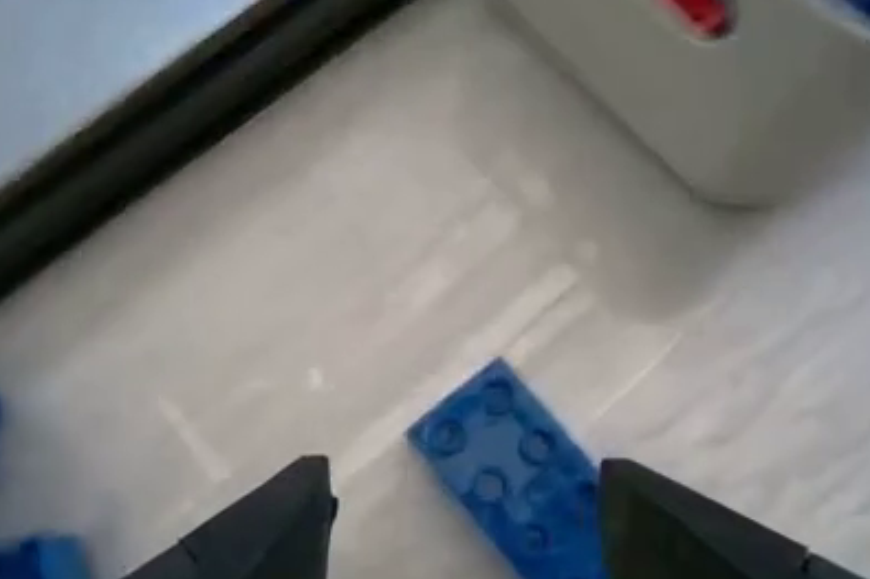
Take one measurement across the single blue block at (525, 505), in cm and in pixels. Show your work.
Actual size ≈ 3.1 cm
Edge pixels: (488, 536), (585, 456)
Apparent size = √((585 - 488)² + (536 - 456)²) = 126 px
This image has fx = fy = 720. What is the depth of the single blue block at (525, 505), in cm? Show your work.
Distance = focal length · actual size / apparent size = 720 · 3.1 / 126 = 17.7 cm
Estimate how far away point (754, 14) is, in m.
0.144
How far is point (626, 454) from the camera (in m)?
0.195
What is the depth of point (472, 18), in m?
0.228
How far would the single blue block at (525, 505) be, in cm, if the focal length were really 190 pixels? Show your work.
Distance = focal length · actual size / apparent size = 190 · 3.1 / 126 = 4.7 cm
